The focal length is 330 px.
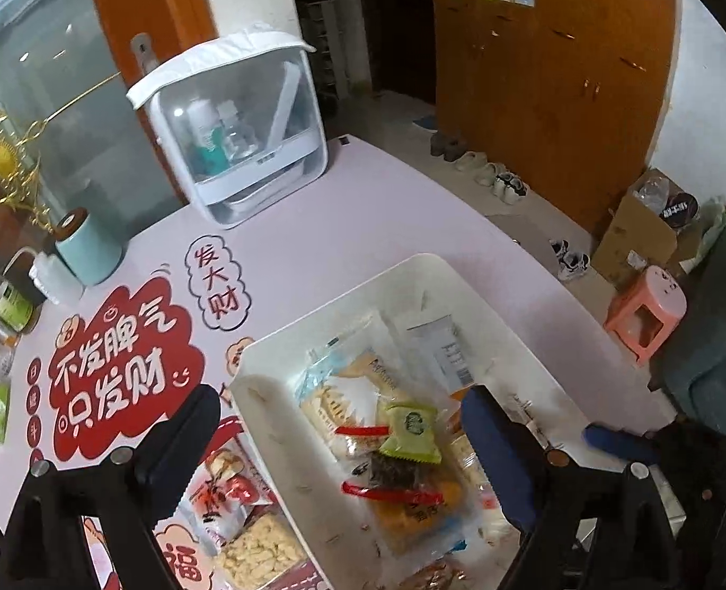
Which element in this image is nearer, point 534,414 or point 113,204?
point 534,414

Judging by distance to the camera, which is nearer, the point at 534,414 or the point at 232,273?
the point at 534,414

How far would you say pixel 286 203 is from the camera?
55.5 centimetres

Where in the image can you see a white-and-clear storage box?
(233, 127)

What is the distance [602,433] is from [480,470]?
0.407 ft

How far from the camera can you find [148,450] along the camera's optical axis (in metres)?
0.066

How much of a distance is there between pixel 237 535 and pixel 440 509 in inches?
7.49

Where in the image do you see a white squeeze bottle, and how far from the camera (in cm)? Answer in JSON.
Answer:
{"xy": [55, 275], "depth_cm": 41.3}

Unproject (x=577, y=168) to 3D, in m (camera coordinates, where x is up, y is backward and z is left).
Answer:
(0.645, -1.320, -1.120)

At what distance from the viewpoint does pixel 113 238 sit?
50.5cm

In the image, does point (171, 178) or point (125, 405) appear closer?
point (125, 405)

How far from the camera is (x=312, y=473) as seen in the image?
290mm

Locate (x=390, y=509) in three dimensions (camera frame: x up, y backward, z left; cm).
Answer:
(-16.8, -21.6, -2.5)

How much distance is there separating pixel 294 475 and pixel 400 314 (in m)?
0.215

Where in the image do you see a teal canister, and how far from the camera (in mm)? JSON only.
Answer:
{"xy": [90, 254], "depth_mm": 443}

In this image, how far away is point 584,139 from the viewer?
118.9cm

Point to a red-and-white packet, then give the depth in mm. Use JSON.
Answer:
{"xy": [228, 493], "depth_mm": 241}

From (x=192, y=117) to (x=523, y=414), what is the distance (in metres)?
0.575

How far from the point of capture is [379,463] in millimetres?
235

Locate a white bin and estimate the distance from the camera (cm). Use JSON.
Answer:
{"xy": [286, 334], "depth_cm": 30.2}

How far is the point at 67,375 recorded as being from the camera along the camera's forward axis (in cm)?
36.7

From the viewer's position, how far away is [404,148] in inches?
79.58
